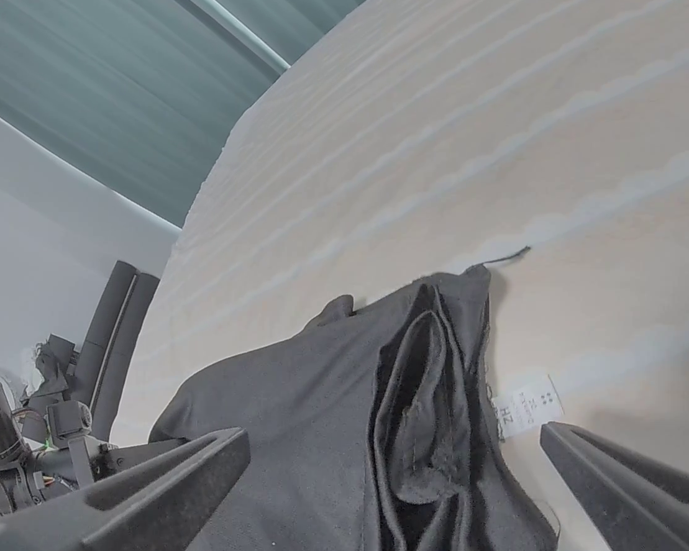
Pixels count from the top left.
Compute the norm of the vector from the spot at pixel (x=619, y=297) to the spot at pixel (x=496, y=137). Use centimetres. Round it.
~15 centimetres
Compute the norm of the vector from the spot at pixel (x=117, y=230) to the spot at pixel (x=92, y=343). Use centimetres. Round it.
~80 centimetres
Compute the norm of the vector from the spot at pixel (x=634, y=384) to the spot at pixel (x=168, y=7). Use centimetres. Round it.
~192 centimetres
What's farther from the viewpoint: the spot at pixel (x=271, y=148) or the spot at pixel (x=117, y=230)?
My answer is the spot at pixel (x=117, y=230).
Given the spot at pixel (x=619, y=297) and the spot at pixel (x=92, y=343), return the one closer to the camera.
The spot at pixel (x=619, y=297) is nearer the lens.
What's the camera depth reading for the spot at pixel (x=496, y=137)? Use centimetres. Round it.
21 centimetres.
